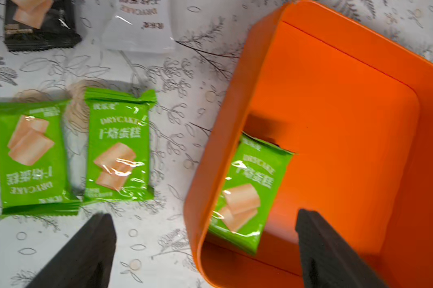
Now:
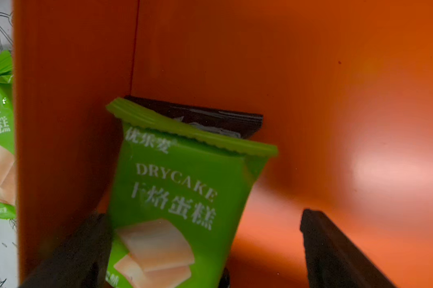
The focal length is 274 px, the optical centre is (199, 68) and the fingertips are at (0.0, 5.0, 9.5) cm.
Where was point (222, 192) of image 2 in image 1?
[276, 170]
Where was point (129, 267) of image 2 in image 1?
[225, 212]
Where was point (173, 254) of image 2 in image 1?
[250, 202]
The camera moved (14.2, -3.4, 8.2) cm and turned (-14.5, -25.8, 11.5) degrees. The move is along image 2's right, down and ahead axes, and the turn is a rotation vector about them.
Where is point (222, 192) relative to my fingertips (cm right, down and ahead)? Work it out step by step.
Match in image 1: (276, 170)
Lens distortion: small
Without the rotation = (276, 170) rotated by (14.5, 25.8, -11.5) degrees = (448, 78)
Disparity in x = 448 − 222 = 226 px
Pixels from centre = 448 − 199 = 249 px
Depth = (focal length × move right − pixels from centre × move ahead) ÷ disparity = (274 × 14.2 − 249 × 8.2) ÷ 226 = (3890.8 − 2041.8) ÷ 226 = 1849 ÷ 226 = 8.2 cm
Right of the camera ≈ 0.7 cm
Down from the camera ≈ 3.5 cm
From the fingertips = (right, down, depth) − fingertips = (0.7, 3.5, 8.2) − (0.0, 5.0, 9.5) = (0.7, -1.5, -1.3) cm
Between the fingers? no
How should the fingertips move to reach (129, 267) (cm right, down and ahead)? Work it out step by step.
Match in image 1: (225, 212)
Lens distortion: small
Without the rotation = (225, 212) rotated by (14.5, 25.8, -11.5) degrees = (380, 127)
Disparity in x = 380 − 129 = 251 px
Pixels from centre = 380 − 199 = 181 px
Depth = (focal length × move right − pixels from centre × move ahead) ÷ disparity = (274 × 14.2 − 181 × 8.2) ÷ 251 = (3890.8 − 1484.2) ÷ 251 = 2406.6 ÷ 251 = 9.6 cm
Right of the camera ≈ -2.5 cm
Down from the camera ≈ 6.5 cm
From the fingertips = (right, down, depth) − fingertips = (-2.5, 6.5, 9.6) − (0.0, 5.0, 9.5) = (-2.5, 1.5, 0.1) cm
Between the fingers? maybe
